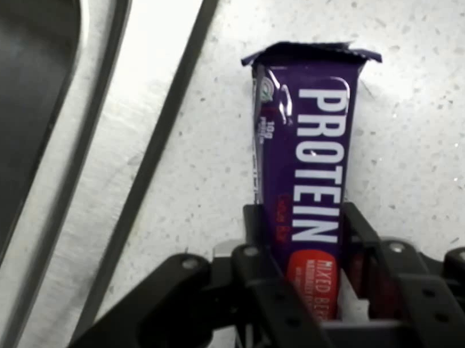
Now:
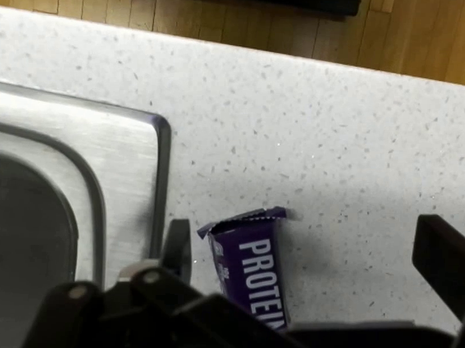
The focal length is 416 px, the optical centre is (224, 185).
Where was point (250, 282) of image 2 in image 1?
[302, 152]
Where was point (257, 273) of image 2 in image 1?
[316, 141]
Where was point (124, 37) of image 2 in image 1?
out of view
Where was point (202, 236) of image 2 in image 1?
[248, 81]
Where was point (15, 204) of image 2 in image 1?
[24, 66]
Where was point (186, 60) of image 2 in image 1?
out of view
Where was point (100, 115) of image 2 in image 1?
out of view
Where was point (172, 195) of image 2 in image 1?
[221, 15]
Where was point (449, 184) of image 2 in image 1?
out of view
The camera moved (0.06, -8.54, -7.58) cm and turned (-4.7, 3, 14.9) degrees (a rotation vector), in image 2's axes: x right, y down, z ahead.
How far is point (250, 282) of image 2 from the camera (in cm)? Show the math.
In image 1: (302, 152)
Lens distortion: small
Without the rotation = (302, 152) rotated by (4.7, -3, -14.9) degrees = (265, 102)
Shift in y = 102 - 282 = -180 px
Pixels from centre = 102 - 185 = -83 px
Depth = (focal length · move down - pixels from centre · move ahead) / shift = (416 · (-8.54) - (-83) · (-7.58)) / (-180) = (-3552.64 - 629.14) / (-180) = -4181.78 / (-180) = 23.2 cm
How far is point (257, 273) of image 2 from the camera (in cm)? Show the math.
In image 1: (316, 141)
Lens distortion: small
Without the rotation = (316, 141) rotated by (4.7, -3, -14.9) degrees = (276, 87)
Shift in y = 87 - 273 = -186 px
Pixels from centre = 87 - 185 = -98 px
Depth = (focal length · move down - pixels from centre · move ahead) / shift = (416 · (-8.54) - (-98) · (-7.58)) / (-186) = (-3552.64 - 742.84) / (-186) = -4295.48 / (-186) = 23.1 cm
